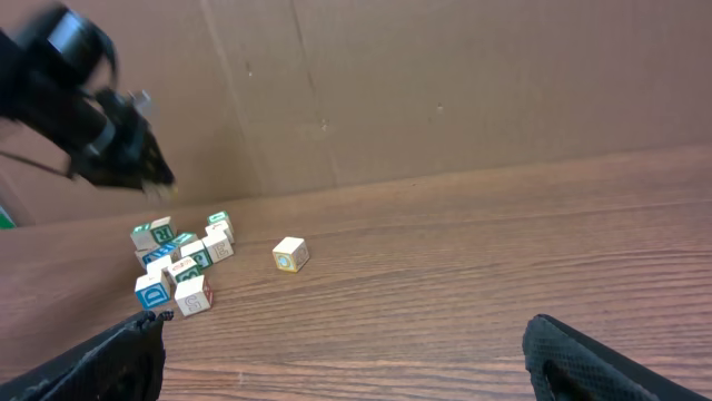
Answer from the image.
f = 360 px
Operator: How far is the blue-lettered cube seen at [151, 290] to the pale wooden cube seen at [290, 252]? In cm, please.
Robot: 17.3cm.
Operator: How broad is the pale wooden cube seen at [290, 252]? In cm, please.
Robot: 4.6cm.
